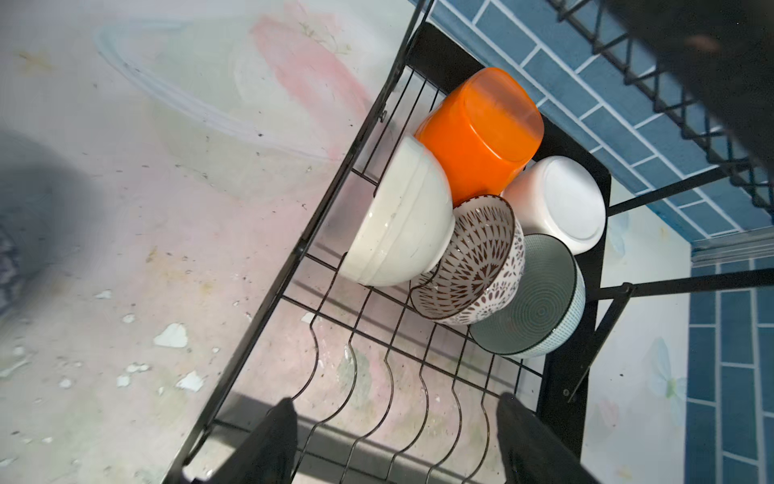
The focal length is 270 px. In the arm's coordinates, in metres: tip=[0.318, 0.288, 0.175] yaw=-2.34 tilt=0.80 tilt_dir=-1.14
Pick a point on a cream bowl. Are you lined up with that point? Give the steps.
Cream bowl: pixel (406, 227)
Where the gripper would land if it went straight down: (328, 360)
Offset right in the image ≈ 0.030 m
Offset up in the image ≈ 0.084 m
Image right, in the arm's axes = (cos(yaw), sin(yaw)) = (cos(-2.34), sin(-2.34)) = (-0.696, -0.718)
Image up, in the arm's axes = (-sin(yaw), cos(yaw)) = (0.718, -0.696)
Move = offset right × image right + offset up × image up = 0.030 × (-0.696, -0.718) + 0.084 × (0.718, -0.696) = (0.039, -0.080) m
Target = tip + move = (0.318, 0.288) + (0.039, -0.080) = (0.357, 0.208) m
Length of the move = √(0.039² + (-0.080)²) = 0.089 m
Lined up (within 0.02 m)? 0.089 ≥ 0.02, so no
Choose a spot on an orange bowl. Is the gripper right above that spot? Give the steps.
Orange bowl: pixel (482, 133)
Where the gripper would land if it went straight down: (328, 360)
Offset right in the image ≈ 0.103 m
Offset up in the image ≈ 0.173 m
Image right, in the arm's axes = (cos(yaw), sin(yaw)) = (cos(-2.34), sin(-2.34)) = (-0.696, -0.718)
Image up, in the arm's axes = (-sin(yaw), cos(yaw)) = (0.718, -0.696)
Move = offset right × image right + offset up × image up = 0.103 × (-0.696, -0.718) + 0.173 × (0.718, -0.696) = (0.053, -0.194) m
Target = tip + move = (0.318, 0.288) + (0.053, -0.194) = (0.371, 0.094) m
Length of the move = √(0.053² + (-0.194)²) = 0.201 m
Lined up (within 0.02 m)? 0.201 ≥ 0.02, so no
